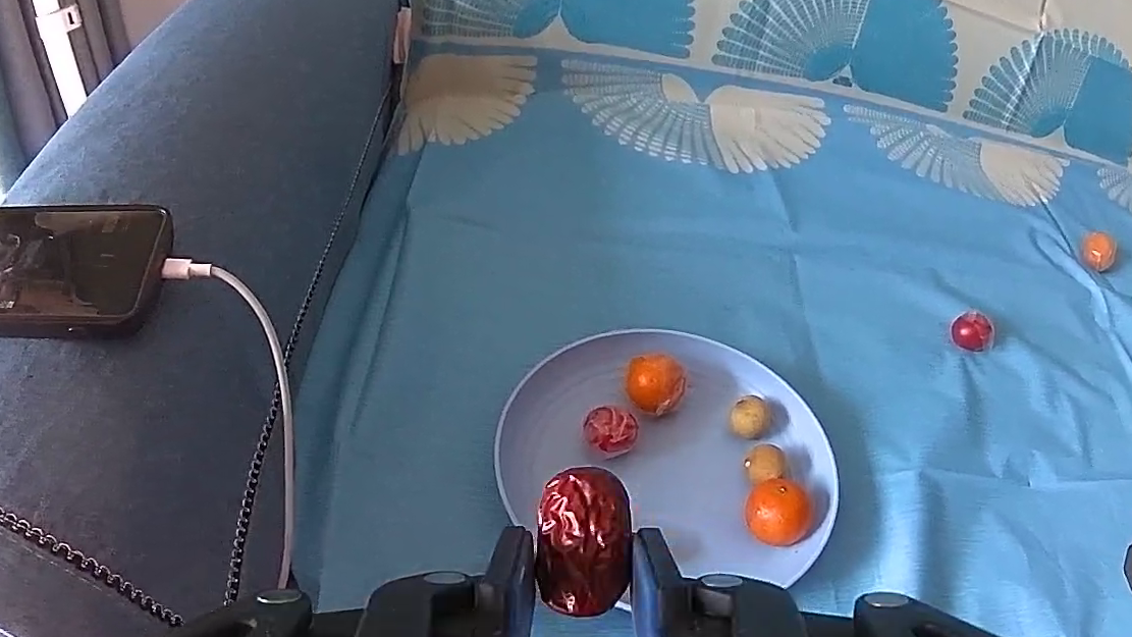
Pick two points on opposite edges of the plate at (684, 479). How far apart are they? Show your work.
True size ≈ 20.3 cm
Edges: (508, 401), (836, 498)
Size in the image = sqrt((836 - 508)^2 + (498 - 401)^2) = 342 px
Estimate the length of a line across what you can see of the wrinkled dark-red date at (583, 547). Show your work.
True size ≈ 3.1 cm
Edges: (583, 467), (583, 616)
Size in the image = 616 - 467 = 149 px
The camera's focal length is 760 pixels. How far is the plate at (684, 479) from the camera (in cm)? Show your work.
Distance from the camera = focal length * true size / size in the image = 760 * 20.3 / 342 = 45.1 cm
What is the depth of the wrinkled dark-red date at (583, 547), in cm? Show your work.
Distance from the camera = focal length * true size / size in the image = 760 * 3.1 / 149 = 15.8 cm
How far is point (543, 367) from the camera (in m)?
0.463
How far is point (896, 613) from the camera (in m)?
0.094
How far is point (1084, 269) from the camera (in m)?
0.629
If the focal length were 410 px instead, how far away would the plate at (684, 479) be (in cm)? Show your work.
Distance from the camera = focal length * true size / size in the image = 410 * 20.3 / 342 = 24.3 cm
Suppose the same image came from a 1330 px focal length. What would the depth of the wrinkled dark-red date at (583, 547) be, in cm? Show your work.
Distance from the camera = focal length * true size / size in the image = 1330 * 3.1 / 149 = 27.7 cm
